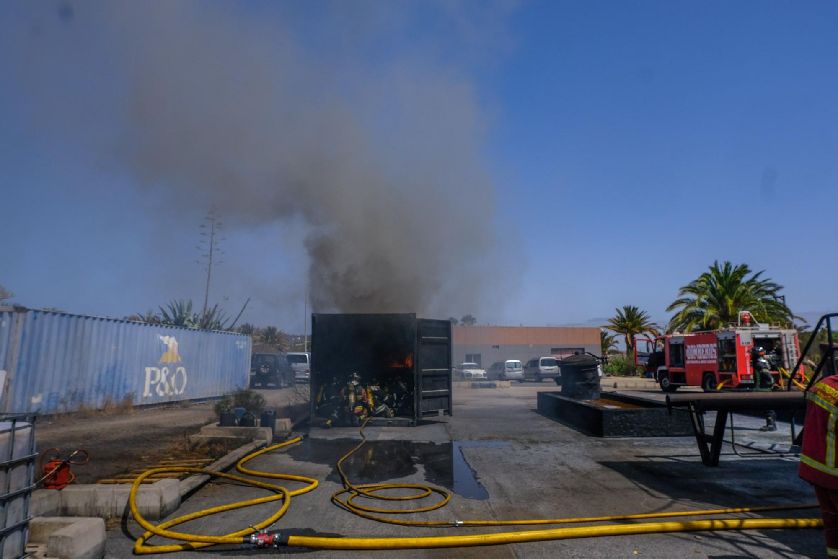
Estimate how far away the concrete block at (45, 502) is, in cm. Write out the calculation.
Endpoints: (30, 503), (60, 503)
True span ≈ 26.8 cm
Apparent span = 60 - 30 = 30 px
Focal length ≈ 490 px
Depth = focal length · true span / apparent span = 490 · 26.8 / 30 = 437.7 cm
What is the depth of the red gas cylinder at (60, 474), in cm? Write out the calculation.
Endpoints: (41, 479), (74, 479)
True span ≈ 28.7 cm
Apparent span = 74 - 41 = 33 px
Depth = focal length · true span / apparent span = 490 · 28.7 / 33 = 426.2 cm
